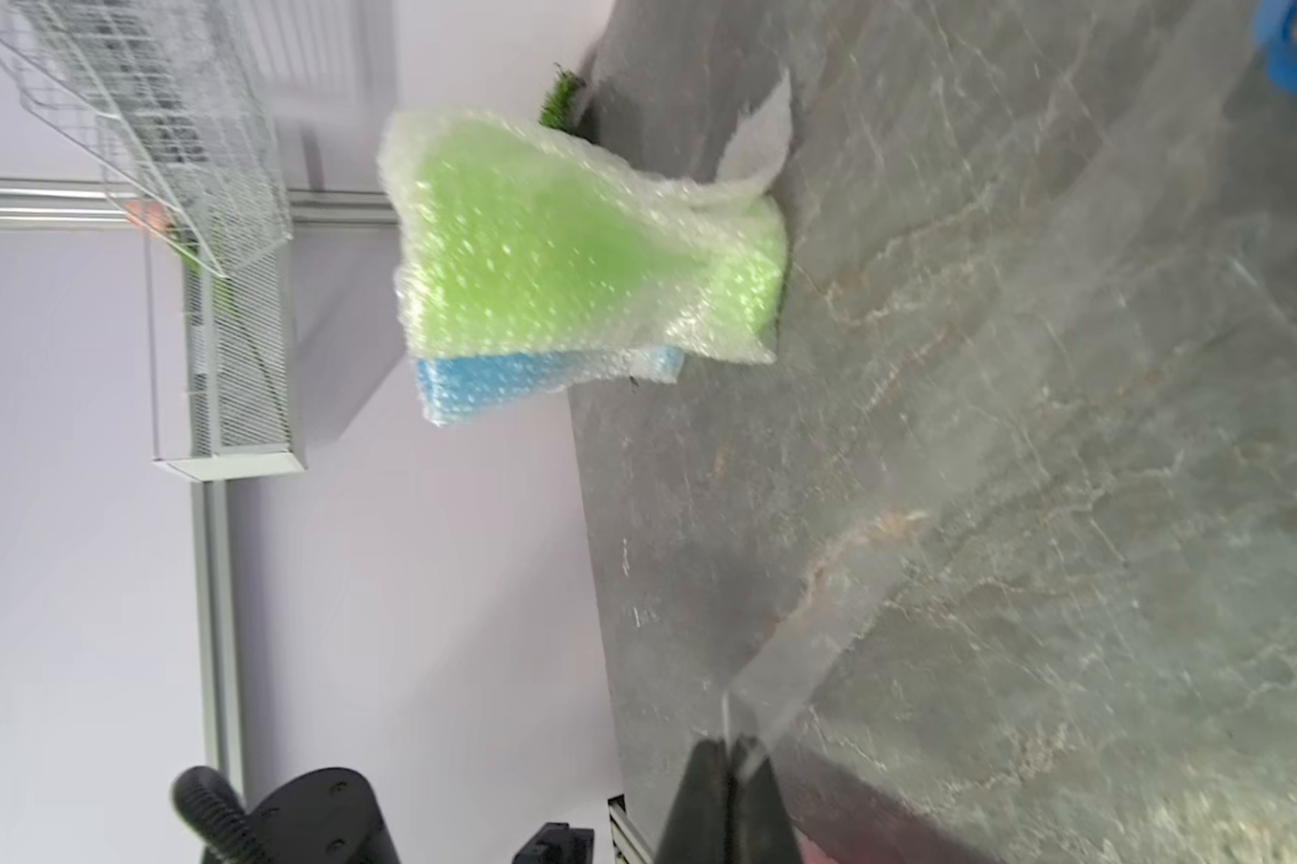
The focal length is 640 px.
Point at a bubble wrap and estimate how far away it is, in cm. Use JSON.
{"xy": [559, 250], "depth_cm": 27.3}
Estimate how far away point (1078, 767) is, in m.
0.205
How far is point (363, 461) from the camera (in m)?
0.755
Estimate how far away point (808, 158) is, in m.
0.306
